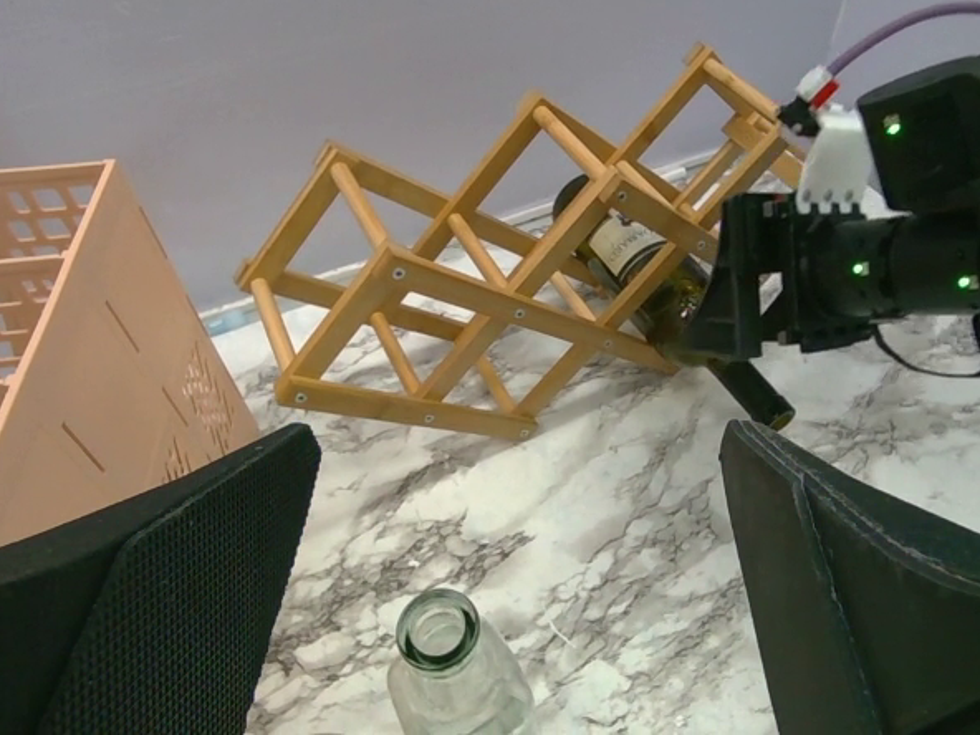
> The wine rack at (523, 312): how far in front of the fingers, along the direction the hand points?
25.1 centimetres.
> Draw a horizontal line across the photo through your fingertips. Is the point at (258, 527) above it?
No.
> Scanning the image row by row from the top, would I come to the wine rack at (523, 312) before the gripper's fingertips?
Yes.
